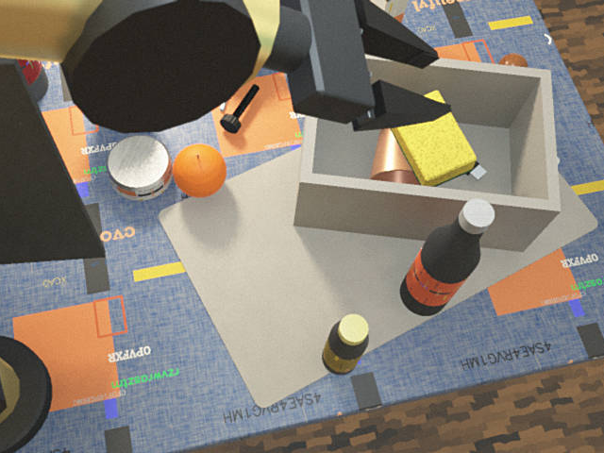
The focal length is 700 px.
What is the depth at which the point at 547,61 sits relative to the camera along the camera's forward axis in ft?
3.495

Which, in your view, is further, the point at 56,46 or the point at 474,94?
the point at 474,94

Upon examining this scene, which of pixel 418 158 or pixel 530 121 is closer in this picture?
pixel 418 158

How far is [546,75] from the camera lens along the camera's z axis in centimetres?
89.8

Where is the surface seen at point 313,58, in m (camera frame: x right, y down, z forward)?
(0.007, -0.107, 0.451)

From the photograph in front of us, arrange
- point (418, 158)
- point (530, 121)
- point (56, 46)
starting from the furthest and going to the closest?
1. point (530, 121)
2. point (418, 158)
3. point (56, 46)

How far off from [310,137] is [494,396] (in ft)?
3.782

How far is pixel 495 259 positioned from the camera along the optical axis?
0.919 metres

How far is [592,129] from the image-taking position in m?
1.019

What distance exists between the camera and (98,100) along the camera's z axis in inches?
14.30

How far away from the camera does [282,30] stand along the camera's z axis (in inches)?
17.00

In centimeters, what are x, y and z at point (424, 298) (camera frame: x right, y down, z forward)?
(14.2, 8.4, 82.9)

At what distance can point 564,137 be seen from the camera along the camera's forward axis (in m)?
1.010

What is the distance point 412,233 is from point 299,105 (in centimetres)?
47.7

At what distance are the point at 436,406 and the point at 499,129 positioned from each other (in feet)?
3.052

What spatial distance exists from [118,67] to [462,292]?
64.3cm

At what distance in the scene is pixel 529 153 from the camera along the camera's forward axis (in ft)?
2.967
